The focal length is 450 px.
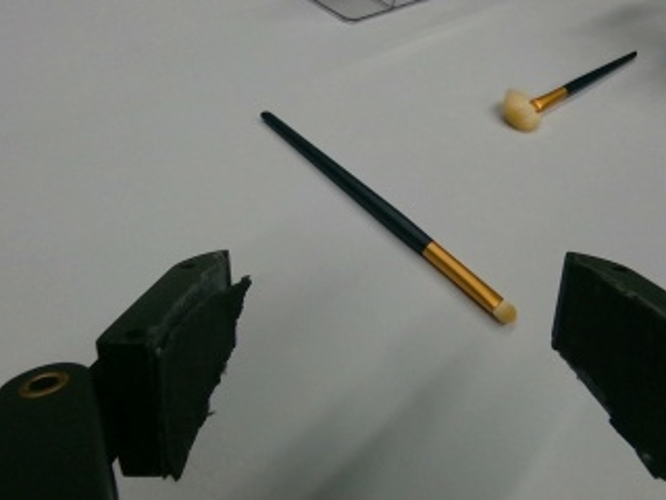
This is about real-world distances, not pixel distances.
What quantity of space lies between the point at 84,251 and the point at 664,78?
1.235 ft

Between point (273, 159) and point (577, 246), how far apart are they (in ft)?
0.474

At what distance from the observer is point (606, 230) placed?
0.206m

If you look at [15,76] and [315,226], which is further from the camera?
[15,76]

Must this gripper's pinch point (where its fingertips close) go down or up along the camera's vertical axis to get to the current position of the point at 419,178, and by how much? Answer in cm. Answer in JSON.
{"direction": "up", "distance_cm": 4.2}

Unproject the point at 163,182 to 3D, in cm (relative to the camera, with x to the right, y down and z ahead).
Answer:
(-7.2, -2.9, 19.6)

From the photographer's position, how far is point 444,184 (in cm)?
21.4

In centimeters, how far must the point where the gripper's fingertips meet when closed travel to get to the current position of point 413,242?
7.5

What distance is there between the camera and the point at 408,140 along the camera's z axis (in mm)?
232

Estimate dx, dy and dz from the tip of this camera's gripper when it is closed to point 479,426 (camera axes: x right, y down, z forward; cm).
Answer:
(3.2, 4.9, 3.0)

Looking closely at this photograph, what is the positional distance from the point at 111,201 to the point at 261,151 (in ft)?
0.223

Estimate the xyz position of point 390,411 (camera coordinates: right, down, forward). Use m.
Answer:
(0.018, 0.051, 0.143)

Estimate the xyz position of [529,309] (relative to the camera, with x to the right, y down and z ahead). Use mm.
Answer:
(77, 23, 174)

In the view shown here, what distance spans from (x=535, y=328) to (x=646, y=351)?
0.331 ft

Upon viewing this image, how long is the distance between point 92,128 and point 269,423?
0.161 metres

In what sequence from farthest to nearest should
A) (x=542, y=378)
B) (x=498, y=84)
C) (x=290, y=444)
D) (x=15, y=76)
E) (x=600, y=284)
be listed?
(x=498, y=84) > (x=15, y=76) > (x=542, y=378) > (x=290, y=444) > (x=600, y=284)

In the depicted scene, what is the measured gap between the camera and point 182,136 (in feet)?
0.708

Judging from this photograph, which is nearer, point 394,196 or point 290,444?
point 290,444

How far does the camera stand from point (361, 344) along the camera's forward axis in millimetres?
157

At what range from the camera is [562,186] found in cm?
22.2

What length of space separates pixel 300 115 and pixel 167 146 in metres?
0.068

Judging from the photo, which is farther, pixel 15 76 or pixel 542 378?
pixel 15 76

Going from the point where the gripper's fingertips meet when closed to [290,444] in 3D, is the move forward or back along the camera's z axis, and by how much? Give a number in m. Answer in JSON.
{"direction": "forward", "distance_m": 0.021}

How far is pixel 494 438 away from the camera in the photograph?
0.462 ft

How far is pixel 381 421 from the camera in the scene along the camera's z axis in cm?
14.1

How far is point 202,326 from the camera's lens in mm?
83

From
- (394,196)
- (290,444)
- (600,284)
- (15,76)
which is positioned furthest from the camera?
(15,76)
